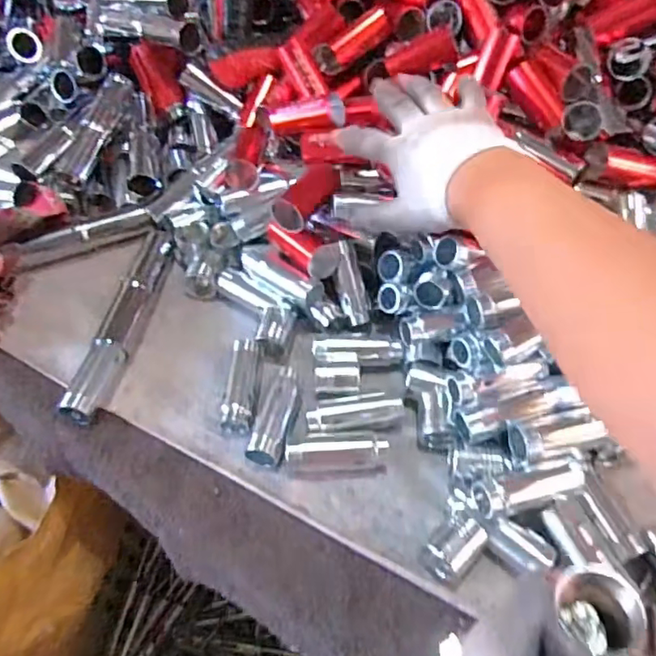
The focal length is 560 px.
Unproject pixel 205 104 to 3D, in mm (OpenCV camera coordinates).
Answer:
(-127, -231, 578)

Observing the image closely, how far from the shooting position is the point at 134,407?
412 mm

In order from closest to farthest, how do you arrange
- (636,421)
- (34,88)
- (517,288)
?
(636,421)
(517,288)
(34,88)

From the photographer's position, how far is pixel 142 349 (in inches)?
17.41

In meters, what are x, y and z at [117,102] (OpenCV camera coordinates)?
(-0.211, -0.226, 0.560)

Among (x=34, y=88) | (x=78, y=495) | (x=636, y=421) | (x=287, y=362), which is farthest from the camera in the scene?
(x=34, y=88)

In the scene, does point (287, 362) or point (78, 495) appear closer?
point (287, 362)

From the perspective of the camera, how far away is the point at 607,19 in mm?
496

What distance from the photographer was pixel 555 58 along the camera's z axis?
1.538 ft

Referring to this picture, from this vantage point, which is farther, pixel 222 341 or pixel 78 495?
pixel 78 495

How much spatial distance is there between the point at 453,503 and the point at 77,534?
0.355 meters

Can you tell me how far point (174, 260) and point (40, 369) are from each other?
0.140m

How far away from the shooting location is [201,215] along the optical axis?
518 mm

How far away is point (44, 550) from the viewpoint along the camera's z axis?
1.587 feet

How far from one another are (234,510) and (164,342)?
0.153 metres

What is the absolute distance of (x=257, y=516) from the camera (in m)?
0.366

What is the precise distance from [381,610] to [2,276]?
384 millimetres

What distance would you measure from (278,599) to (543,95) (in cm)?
43.3

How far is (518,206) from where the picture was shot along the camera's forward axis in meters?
0.323

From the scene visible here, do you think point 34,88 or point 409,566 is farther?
point 34,88

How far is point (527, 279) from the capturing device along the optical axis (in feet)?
1.018

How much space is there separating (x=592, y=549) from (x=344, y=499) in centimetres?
15.6

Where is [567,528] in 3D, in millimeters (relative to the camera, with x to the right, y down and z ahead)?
(149, 125, 343)
